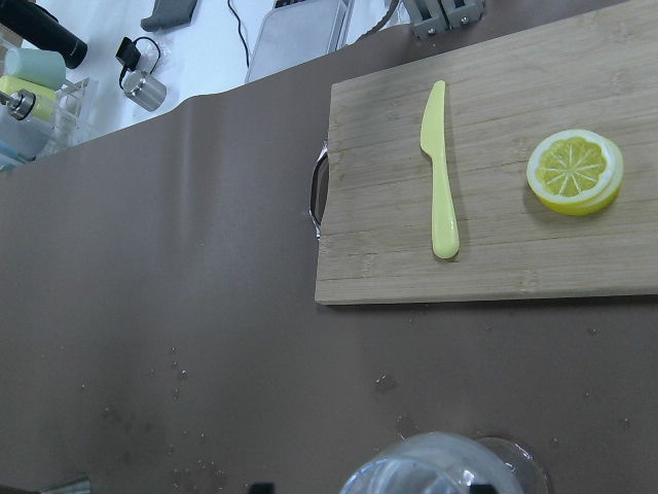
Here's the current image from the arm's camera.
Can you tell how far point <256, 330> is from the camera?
approximately 19.0in
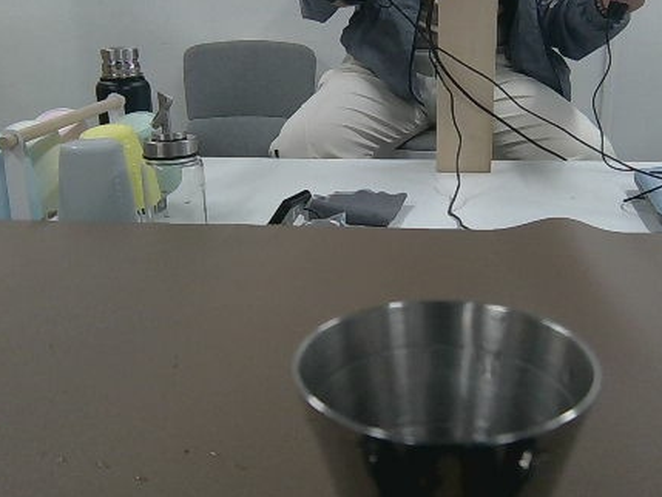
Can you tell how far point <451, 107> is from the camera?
approximately 45.5in
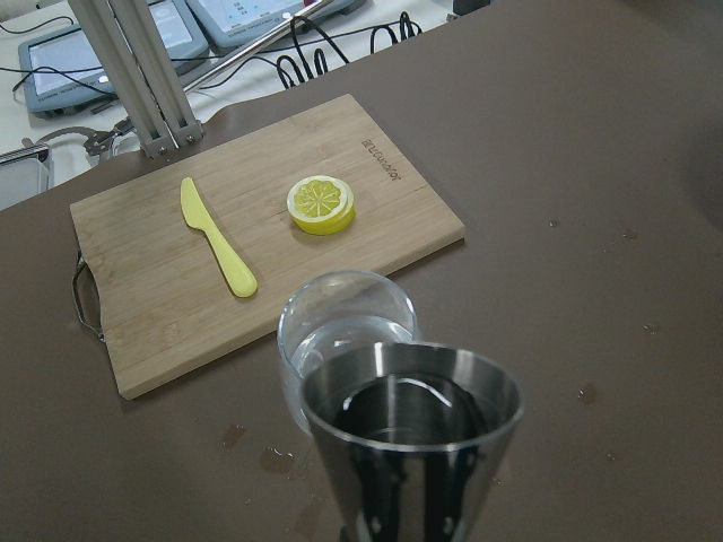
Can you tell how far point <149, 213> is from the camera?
approximately 20.7in
